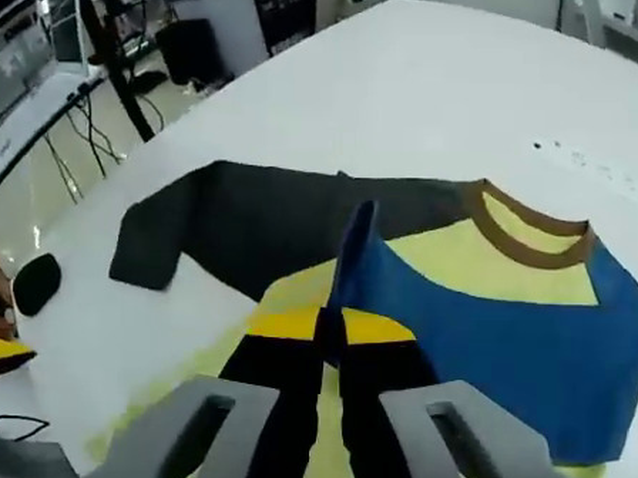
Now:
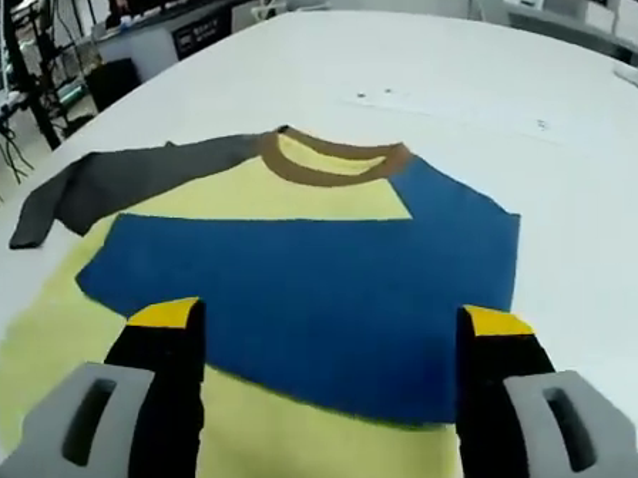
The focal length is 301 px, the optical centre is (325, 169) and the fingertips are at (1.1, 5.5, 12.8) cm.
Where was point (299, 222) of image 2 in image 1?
[519, 305]
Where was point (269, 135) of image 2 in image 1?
[472, 190]
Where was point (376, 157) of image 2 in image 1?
[573, 235]
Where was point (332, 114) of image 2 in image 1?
[516, 166]
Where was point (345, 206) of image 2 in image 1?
[551, 289]
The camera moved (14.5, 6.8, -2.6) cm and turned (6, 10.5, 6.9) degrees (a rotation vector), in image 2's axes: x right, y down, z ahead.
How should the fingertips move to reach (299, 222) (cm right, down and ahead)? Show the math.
In image 1: (519, 305)
Lens distortion: too large to triangulate
Depth by eye ~ 21.0 cm
Right of the camera = (x - centre x) * depth / focal length = (299 - 325) * 21.0 / 301 = -1.8 cm
Down from the camera = (y - centre y) * depth / focal length = (222 - 169) * 21.0 / 301 = 3.7 cm
Offset = (right, down, depth) - fingertips = (-1.8, 3.7, 21.0) - (1.1, 5.5, 12.8) = (-2.9, -1.8, 8.2) cm
If I closed now, would that point be between the fingertips? no
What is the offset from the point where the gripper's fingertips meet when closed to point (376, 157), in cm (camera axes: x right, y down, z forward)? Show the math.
In image 1: (573, 235)
Lens distortion: too large to triangulate
Depth by eye ~ 25.9 cm
Right of the camera = (x - centre x) * depth / focal length = (376 - 325) * 25.9 / 301 = 4.4 cm
Down from the camera = (y - centre y) * depth / focal length = (157 - 169) * 25.9 / 301 = -1.0 cm
Offset = (right, down, depth) - fingertips = (4.4, -1.0, 25.9) - (1.1, 5.5, 12.8) = (3.3, -6.5, 13.1) cm
If I closed now, would that point be between the fingertips? no
